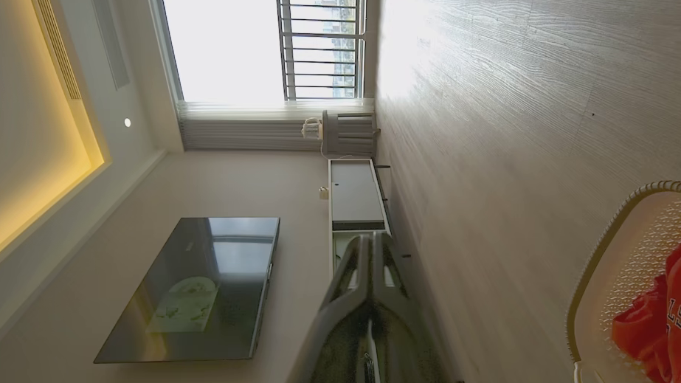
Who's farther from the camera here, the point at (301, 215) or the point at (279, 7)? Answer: The point at (279, 7).
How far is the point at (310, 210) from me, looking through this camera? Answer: Around 3.01 metres.
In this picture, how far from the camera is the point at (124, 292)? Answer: Around 2.39 metres.
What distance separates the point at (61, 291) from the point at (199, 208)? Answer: Around 1.06 metres.
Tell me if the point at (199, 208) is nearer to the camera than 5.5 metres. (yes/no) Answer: Yes.
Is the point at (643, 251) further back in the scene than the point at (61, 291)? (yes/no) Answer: No.
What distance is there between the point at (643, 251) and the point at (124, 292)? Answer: Around 2.68 metres.
